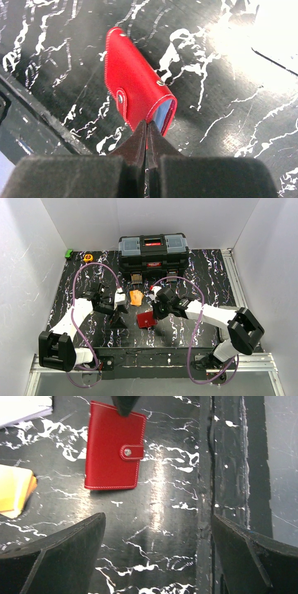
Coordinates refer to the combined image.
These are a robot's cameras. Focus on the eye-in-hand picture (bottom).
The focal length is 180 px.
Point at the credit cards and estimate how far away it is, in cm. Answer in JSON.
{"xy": [8, 489], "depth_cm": 22.6}
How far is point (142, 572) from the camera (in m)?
0.260
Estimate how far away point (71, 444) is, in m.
0.265
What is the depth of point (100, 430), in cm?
20.7
